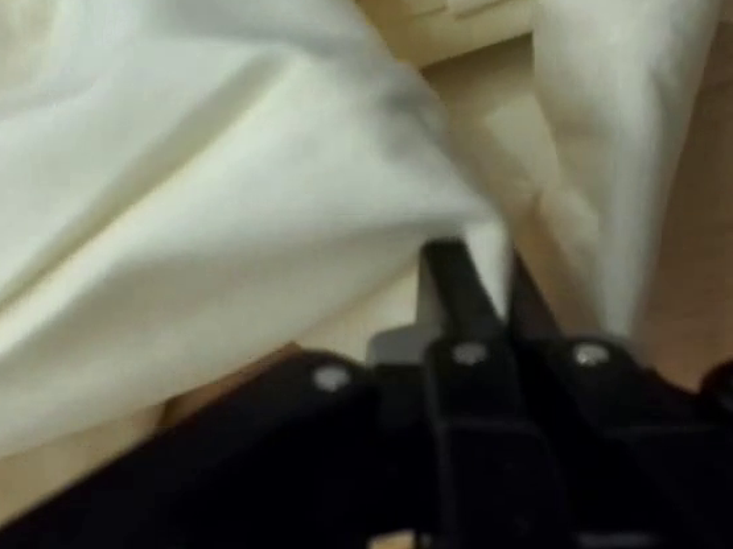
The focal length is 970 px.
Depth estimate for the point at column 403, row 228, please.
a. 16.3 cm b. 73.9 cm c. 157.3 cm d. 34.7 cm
a.
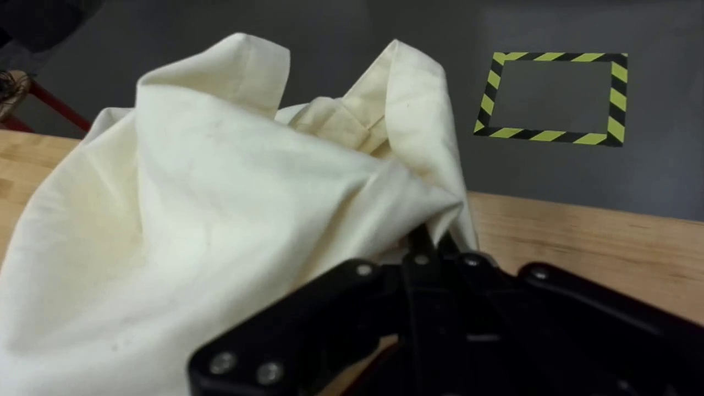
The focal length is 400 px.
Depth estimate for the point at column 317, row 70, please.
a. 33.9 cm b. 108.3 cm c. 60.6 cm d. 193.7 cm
d.
